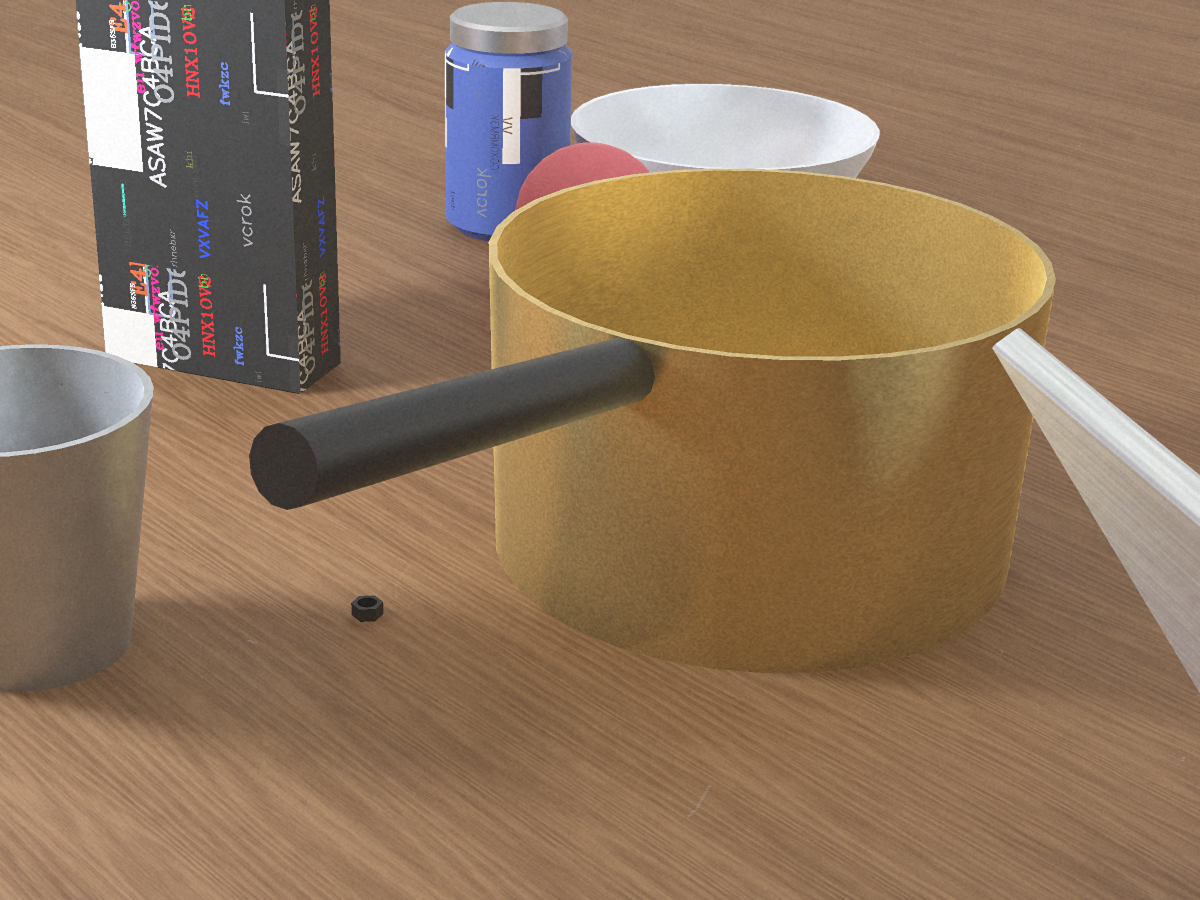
The depth of the nut @ (x=367, y=608) is 27.1 inches.
The jar @ (x=502, y=106) appears at a camera distance of 39.9 inches.
Of the point at (x=154, y=499) and the point at (x=796, y=554), the camera is farther from the point at (x=154, y=499).
A straight line from the jar @ (x=502, y=106) to the nut @ (x=367, y=608) would be 15.8 inches long.
Measured from the camera, the closer of the pot @ (x=727, y=448) and the point at (x=788, y=143) is the pot @ (x=727, y=448).
Relative to the camera, the point at (x=485, y=236) sits at a depth of 41.3 inches.
The camera's distance to the point at (x=911, y=530) comes out to 25.7 inches.
The distance between the lens and the point at (x=143, y=706) is 25.1 inches.
